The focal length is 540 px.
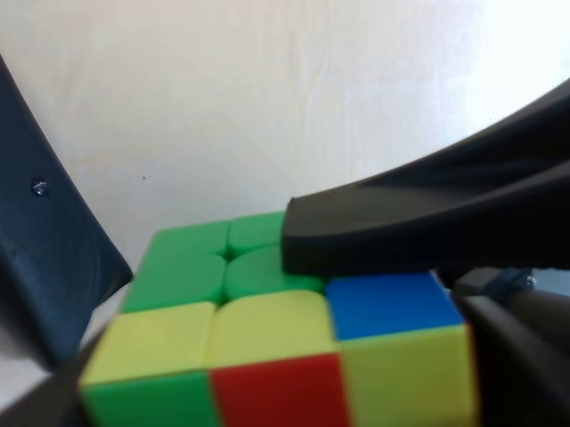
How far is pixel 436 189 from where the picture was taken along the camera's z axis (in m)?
0.105

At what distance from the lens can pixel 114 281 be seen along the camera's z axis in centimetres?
31.7

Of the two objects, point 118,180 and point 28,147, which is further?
point 118,180

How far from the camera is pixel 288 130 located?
1.316 feet

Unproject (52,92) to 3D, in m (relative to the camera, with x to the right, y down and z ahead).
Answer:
(-0.128, -0.066, 0.299)

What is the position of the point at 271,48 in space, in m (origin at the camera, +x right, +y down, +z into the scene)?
(-0.011, -0.116, 0.381)

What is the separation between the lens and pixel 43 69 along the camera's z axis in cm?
29.4

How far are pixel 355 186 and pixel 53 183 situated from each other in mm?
217

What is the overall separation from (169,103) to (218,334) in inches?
10.92

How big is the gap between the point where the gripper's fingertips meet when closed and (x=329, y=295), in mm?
32

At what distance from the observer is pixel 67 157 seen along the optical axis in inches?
12.14

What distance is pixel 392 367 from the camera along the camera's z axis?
3.14 inches

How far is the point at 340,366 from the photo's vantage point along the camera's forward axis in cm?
7.9

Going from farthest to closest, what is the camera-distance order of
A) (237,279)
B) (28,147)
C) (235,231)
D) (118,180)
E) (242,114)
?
1. (242,114)
2. (118,180)
3. (28,147)
4. (235,231)
5. (237,279)

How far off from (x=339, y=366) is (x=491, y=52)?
1.742ft

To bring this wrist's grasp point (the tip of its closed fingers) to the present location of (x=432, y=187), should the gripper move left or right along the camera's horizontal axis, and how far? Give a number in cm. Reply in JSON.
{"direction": "right", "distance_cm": 2.5}

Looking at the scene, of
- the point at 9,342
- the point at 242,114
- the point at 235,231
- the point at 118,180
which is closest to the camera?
the point at 235,231

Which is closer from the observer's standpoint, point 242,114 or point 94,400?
point 94,400

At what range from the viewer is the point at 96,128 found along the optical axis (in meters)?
0.316

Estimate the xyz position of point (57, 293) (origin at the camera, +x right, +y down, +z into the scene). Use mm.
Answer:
(-120, 41, 286)

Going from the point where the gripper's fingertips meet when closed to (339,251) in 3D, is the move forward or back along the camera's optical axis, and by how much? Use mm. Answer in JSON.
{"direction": "back", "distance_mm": 26}

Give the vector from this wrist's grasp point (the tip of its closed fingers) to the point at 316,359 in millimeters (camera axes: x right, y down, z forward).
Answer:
(1, -7, -42)

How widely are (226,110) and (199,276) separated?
0.276 m

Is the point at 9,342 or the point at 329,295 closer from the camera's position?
the point at 329,295

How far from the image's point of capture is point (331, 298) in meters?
0.091

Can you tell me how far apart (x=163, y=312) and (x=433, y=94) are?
0.448 m
